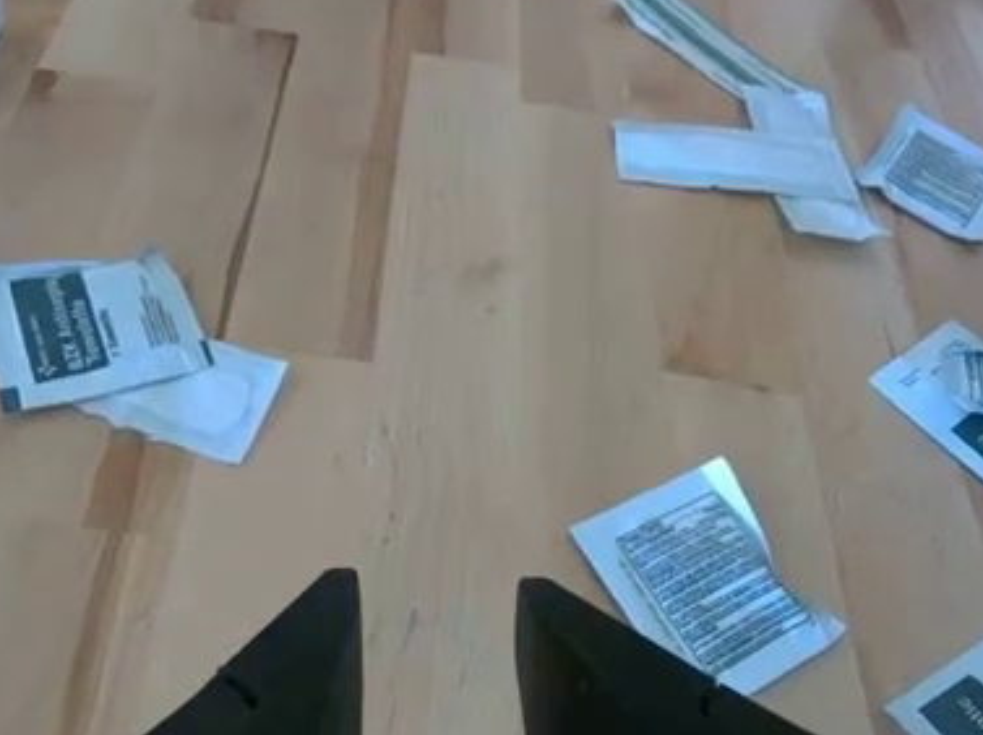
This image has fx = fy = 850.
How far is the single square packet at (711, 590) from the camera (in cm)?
20.8
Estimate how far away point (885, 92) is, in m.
0.346
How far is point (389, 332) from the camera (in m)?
0.251
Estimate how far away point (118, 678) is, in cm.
18.9
